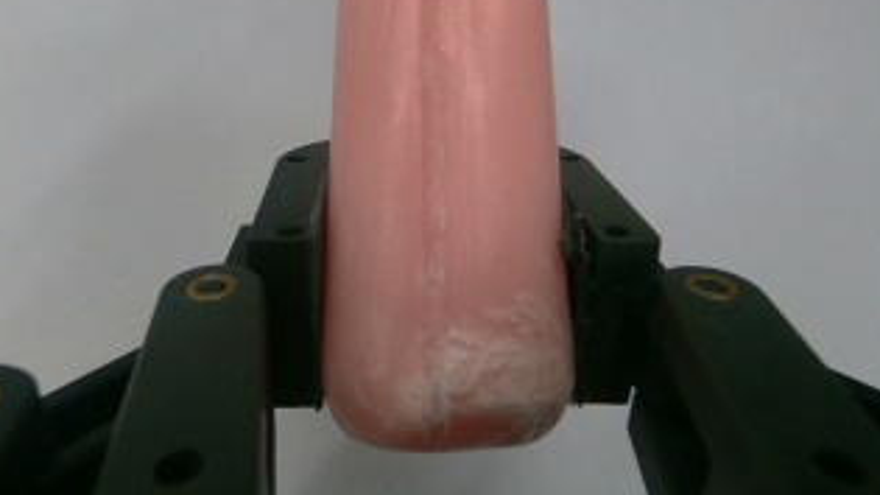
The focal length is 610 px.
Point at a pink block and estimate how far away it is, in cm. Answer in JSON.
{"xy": [448, 342], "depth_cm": 7.8}
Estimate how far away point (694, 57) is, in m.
0.184
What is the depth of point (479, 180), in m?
0.085
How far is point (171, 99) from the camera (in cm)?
17.2
